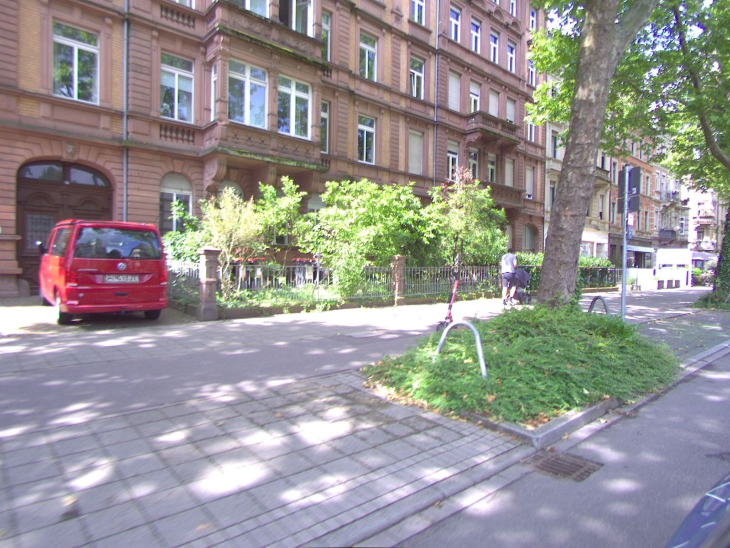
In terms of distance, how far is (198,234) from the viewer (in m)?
11.2

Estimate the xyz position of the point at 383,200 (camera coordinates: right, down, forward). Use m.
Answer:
(0.61, -2.32, 14.90)

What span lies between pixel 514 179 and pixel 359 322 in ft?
74.9

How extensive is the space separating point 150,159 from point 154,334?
28.2 feet

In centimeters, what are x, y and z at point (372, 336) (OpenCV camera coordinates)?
(13, 108, 821)

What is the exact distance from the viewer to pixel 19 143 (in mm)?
12180

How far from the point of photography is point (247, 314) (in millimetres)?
10195

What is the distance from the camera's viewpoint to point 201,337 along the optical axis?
7589 mm

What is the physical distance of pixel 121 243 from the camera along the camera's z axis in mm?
10441

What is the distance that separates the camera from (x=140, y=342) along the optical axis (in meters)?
6.99

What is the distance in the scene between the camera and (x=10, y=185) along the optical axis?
39.7 ft

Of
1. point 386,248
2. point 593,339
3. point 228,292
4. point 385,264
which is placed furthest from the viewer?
point 386,248

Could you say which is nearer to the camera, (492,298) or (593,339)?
(593,339)

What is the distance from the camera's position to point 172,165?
48.3 ft

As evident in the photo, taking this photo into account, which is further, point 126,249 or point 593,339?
point 126,249

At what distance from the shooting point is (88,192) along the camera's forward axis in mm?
13867

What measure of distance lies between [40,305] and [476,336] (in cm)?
1004

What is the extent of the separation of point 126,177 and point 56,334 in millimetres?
7929

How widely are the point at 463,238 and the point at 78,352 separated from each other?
45.2ft

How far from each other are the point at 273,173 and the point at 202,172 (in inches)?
93.4

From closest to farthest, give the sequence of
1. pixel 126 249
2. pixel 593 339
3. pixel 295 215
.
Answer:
pixel 593 339 < pixel 126 249 < pixel 295 215

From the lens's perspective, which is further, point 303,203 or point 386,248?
point 303,203

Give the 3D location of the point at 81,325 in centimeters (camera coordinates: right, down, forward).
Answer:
(-523, 91, 826)
